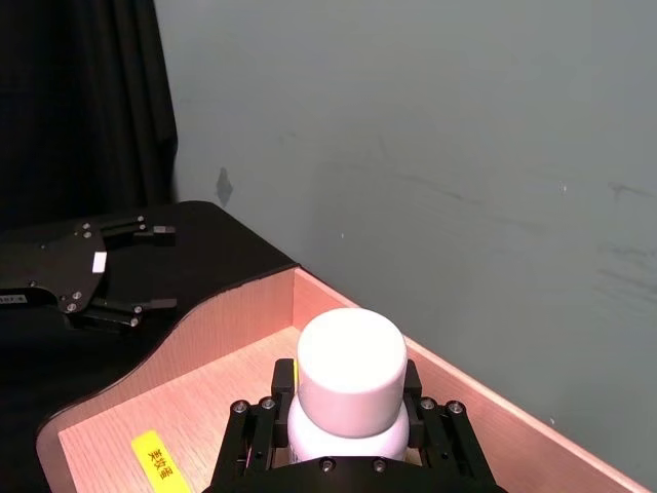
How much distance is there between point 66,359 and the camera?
397 millimetres

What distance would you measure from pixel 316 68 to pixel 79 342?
0.41 meters

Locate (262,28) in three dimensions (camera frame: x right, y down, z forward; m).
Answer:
(-0.087, -0.300, 0.551)

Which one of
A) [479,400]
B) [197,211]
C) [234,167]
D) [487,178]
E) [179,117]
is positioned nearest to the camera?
[479,400]

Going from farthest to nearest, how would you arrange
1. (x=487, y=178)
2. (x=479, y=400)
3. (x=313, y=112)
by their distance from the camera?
1. (x=313, y=112)
2. (x=487, y=178)
3. (x=479, y=400)

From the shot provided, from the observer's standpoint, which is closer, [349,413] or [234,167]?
[349,413]

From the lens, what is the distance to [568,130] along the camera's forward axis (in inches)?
11.27

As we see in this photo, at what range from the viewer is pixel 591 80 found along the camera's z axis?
0.27 meters

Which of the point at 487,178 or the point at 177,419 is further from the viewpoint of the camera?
the point at 487,178

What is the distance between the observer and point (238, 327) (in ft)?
0.98

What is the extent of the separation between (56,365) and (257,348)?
0.23 meters

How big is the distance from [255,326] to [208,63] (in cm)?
56.4

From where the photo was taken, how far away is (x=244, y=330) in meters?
0.30

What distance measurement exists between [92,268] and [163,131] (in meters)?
0.66

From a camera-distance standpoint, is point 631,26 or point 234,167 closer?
point 631,26

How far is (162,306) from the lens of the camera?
0.972ft

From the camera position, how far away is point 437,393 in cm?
23.3

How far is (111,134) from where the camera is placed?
0.84 metres

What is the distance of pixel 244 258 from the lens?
61.7 cm

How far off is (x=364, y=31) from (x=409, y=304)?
294mm

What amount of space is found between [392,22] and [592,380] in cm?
35.7

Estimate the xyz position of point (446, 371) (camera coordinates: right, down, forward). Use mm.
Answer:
(67, 70, 225)

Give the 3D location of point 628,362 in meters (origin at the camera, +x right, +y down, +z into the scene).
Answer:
(0.219, 0.084, 0.290)
